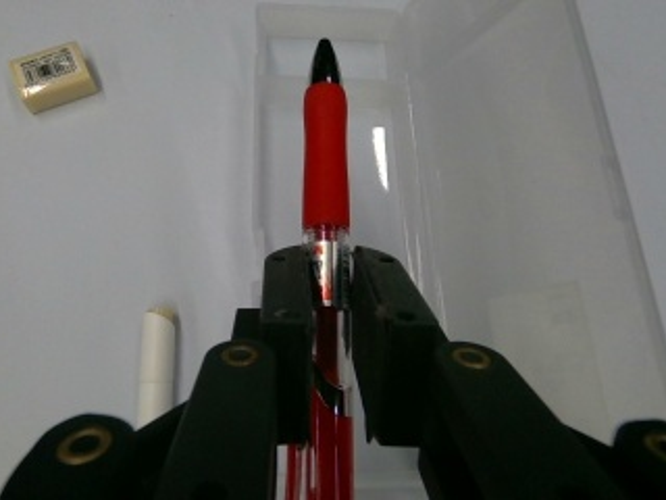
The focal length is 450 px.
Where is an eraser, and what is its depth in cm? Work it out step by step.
Position in the image: (55, 73)
Edges: (18, 89), (89, 65)
Size in the image = sqrt((89 - 18)**2 + (89 - 65)**2) = 75 px
Actual size ~ 3.3 cm
Depth = focal length * actual size / size in the image = 450 * 3.3 / 75 = 19.8 cm
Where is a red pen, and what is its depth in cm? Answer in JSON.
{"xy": [325, 157], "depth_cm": 10.9}
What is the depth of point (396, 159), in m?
0.219
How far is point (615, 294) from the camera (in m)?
0.124
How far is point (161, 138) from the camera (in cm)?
21.4
